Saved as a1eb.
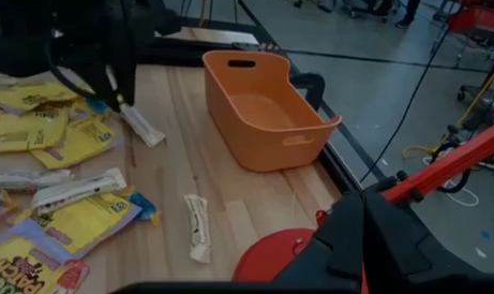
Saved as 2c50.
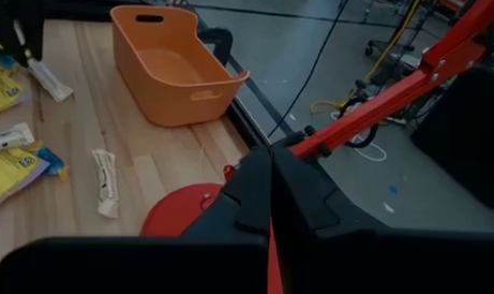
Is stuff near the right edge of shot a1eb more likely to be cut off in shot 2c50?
No.
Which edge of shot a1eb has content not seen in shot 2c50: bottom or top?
Top.
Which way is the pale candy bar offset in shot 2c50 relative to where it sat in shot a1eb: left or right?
Left.
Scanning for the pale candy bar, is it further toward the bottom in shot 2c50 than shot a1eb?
No.
